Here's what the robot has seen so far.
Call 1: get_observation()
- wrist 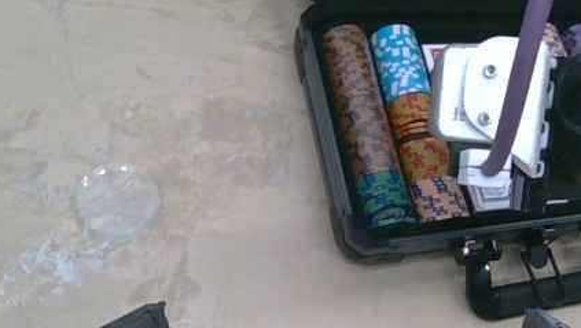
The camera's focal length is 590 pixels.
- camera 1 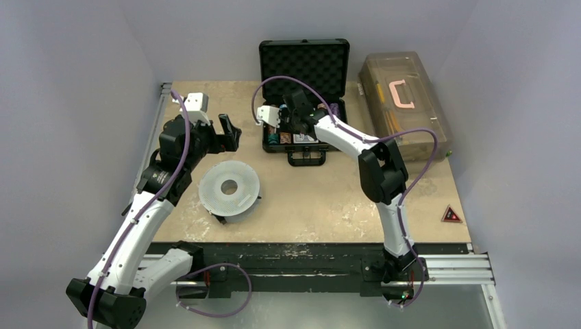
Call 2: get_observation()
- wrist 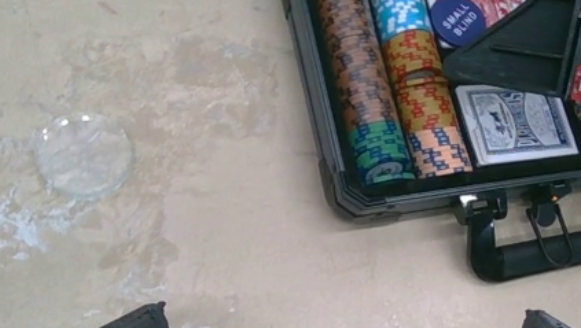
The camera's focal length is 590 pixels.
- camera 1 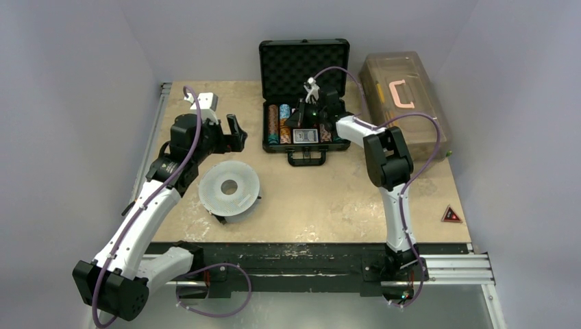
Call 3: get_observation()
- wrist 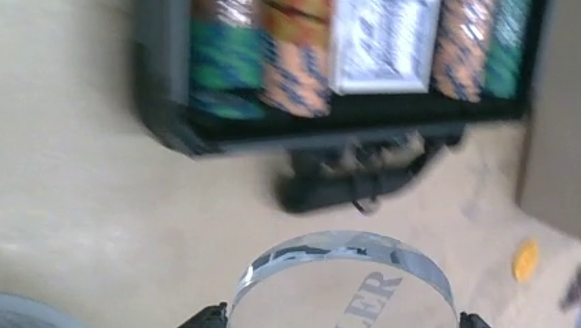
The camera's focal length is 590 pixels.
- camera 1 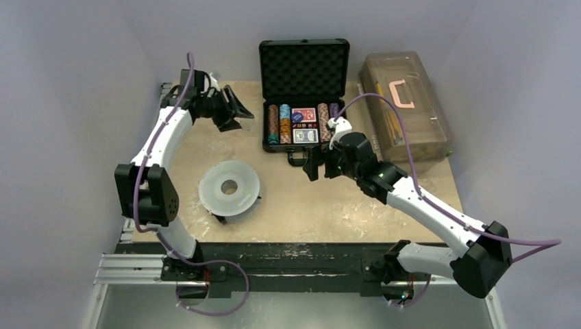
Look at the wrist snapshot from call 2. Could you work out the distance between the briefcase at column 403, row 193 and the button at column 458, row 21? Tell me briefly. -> Roughly 165 mm.
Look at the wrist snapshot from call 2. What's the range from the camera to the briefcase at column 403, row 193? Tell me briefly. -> About 382 mm.
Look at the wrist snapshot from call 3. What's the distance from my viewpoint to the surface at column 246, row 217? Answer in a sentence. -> That's 376 mm.
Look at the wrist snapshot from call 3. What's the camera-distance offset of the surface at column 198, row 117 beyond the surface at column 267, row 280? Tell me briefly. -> 154 mm farther.
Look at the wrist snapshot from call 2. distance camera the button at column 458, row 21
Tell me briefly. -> Estimated at 463 mm.
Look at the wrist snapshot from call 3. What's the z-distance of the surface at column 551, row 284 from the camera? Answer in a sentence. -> It's 713 mm away.
